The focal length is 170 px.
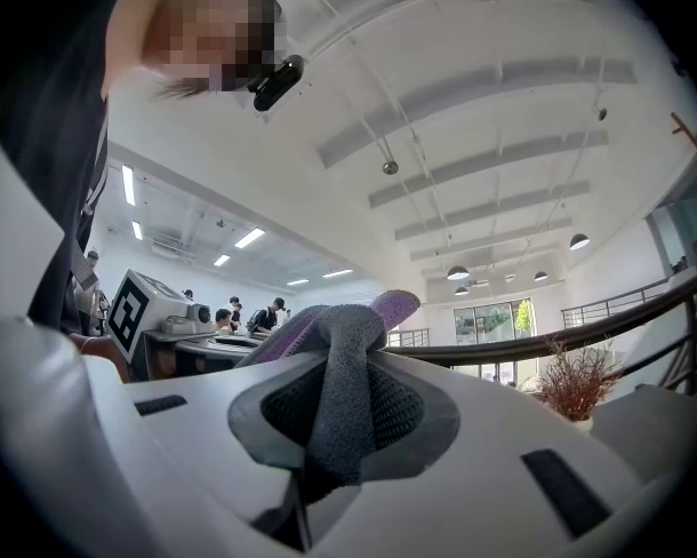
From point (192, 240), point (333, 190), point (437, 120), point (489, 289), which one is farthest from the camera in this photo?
point (489, 289)

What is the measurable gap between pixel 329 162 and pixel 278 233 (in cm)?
150.6

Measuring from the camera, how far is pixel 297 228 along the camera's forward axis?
2093mm

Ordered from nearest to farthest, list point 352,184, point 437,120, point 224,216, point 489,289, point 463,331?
point 437,120, point 352,184, point 224,216, point 489,289, point 463,331

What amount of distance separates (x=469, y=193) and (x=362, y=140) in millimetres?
2780

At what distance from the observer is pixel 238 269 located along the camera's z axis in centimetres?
619.0

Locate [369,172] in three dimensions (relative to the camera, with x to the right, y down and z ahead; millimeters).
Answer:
(405, -2027, 2938)

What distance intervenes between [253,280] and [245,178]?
5.952 metres

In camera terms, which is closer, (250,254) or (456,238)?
(456,238)

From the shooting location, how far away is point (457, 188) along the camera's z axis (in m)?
3.110

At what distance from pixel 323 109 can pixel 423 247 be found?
4942mm

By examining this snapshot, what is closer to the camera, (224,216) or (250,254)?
(224,216)

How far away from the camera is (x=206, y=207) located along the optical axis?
3209mm

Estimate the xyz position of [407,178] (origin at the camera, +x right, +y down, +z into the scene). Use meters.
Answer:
(1.194, -2.007, 3.076)

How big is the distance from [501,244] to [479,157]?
389.2 centimetres

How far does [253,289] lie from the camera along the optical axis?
6.681 meters

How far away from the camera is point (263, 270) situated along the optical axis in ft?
23.039

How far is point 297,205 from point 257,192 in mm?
576

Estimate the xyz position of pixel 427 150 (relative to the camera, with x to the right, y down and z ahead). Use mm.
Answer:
(1369, -2184, 2369)

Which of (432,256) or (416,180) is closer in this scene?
(416,180)

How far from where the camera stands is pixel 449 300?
21.293ft

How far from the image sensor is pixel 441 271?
6433 mm

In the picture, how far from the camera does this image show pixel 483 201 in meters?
3.393
